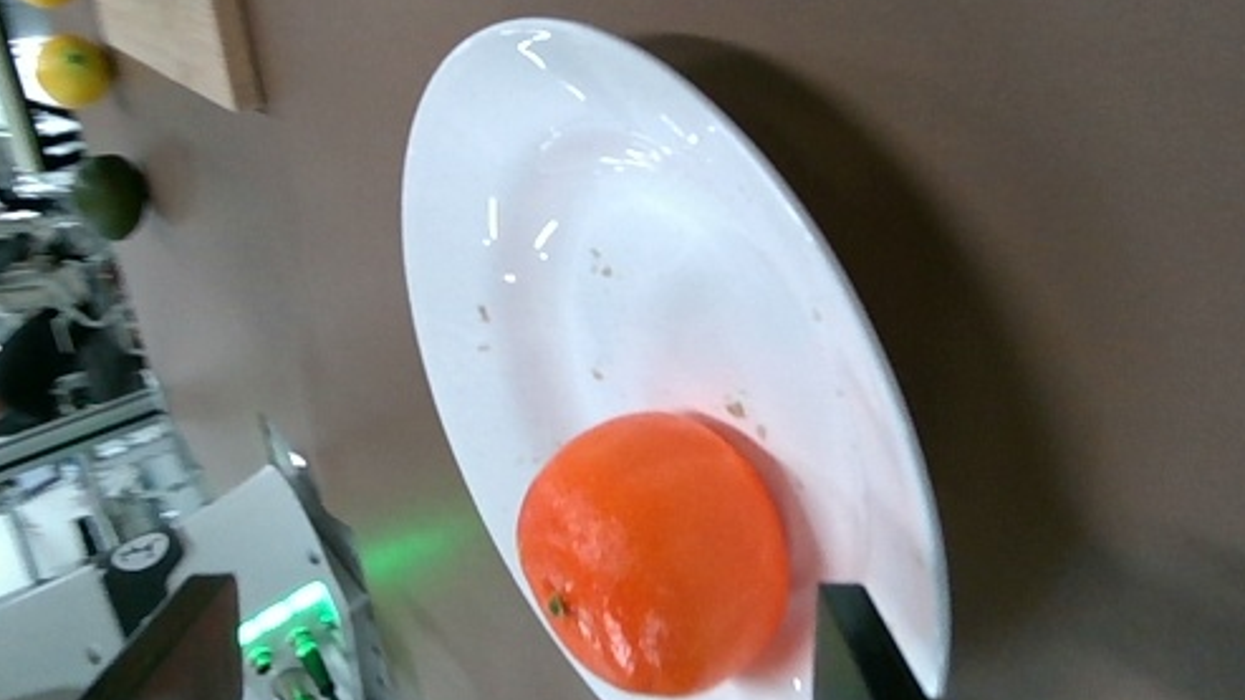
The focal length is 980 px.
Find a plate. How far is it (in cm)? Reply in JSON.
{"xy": [612, 256], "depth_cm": 27.5}
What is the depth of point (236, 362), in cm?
80.5
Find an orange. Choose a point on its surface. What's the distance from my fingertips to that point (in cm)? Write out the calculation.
Where the fingertips would meet: pixel (535, 602), depth ≈ 16.4 cm
Orange: pixel (647, 531), depth ≈ 22.4 cm
Ahead = object depth - fingertip depth = 22.4 - 16.4 = 6.0 cm
Right of the fingertips ≈ 2.2 cm
Down from the fingertips ≈ 0.6 cm
Straight-line distance = √(ahead² + right² + down²) = √(6.0² + 2.2² + 0.6²) = 6.4 cm
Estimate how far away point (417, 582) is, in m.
0.568
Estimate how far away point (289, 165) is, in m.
0.531
